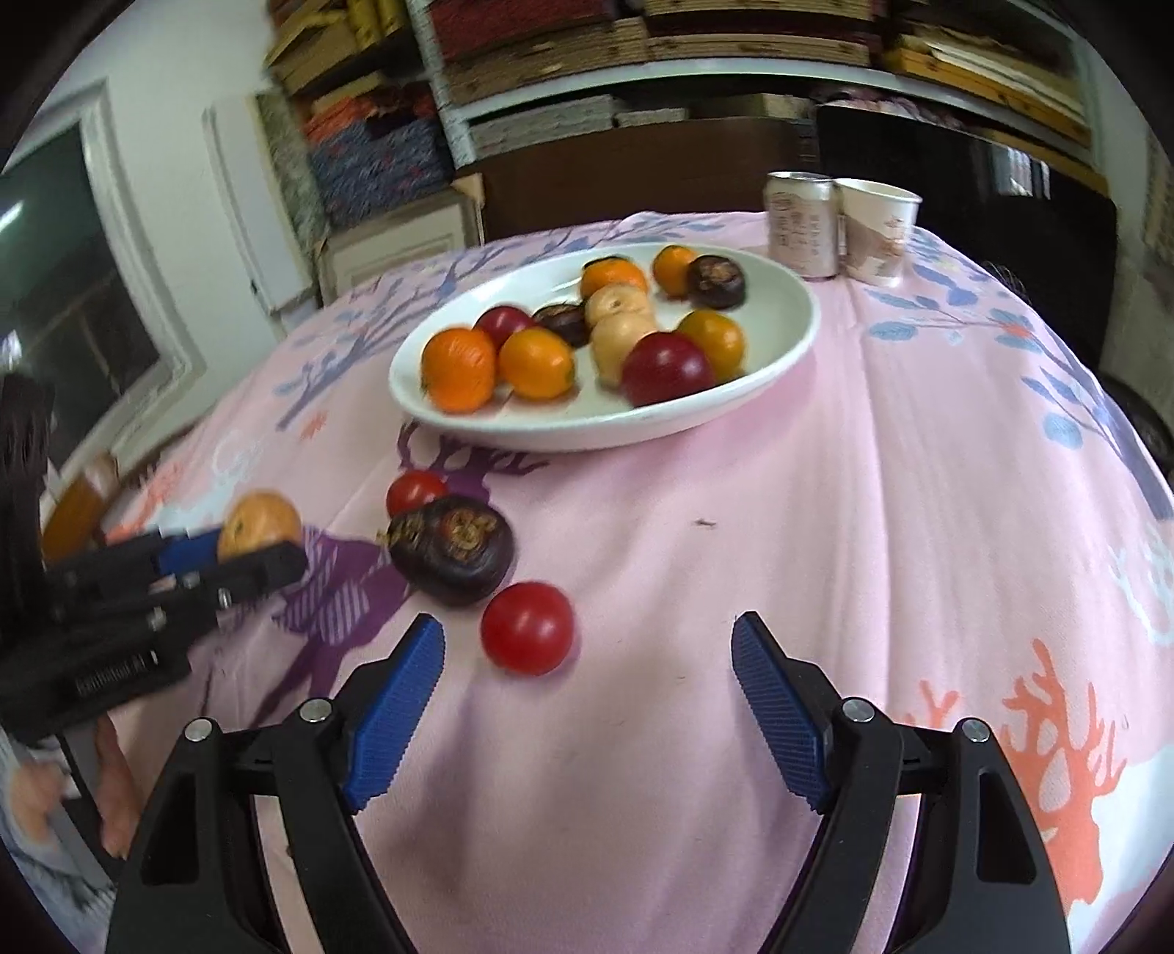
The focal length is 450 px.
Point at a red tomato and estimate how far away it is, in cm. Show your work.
Location: (527, 624)
Endpoints: (480, 628), (574, 628)
Apparent size = 574 − 480 = 94 px
Actual size ≈ 2.9 cm
Distance from the camera = focal length × actual size / apparent size = 450 × 2.9 / 94 = 13.9 cm
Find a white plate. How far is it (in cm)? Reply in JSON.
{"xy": [780, 312], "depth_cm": 23.9}
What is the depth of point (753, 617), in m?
0.105
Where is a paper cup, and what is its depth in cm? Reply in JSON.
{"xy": [878, 213], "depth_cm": 24.1}
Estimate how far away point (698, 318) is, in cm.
20.1
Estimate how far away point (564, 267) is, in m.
0.342
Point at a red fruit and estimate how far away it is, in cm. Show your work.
Location: (666, 365)
Endpoints: (621, 377), (704, 355)
Apparent size = √((704 − 621)² + (377 − 355)²) = 86 px
Actual size ≈ 3.6 cm
Distance from the camera = focal length × actual size / apparent size = 450 × 3.6 / 86 = 18.8 cm
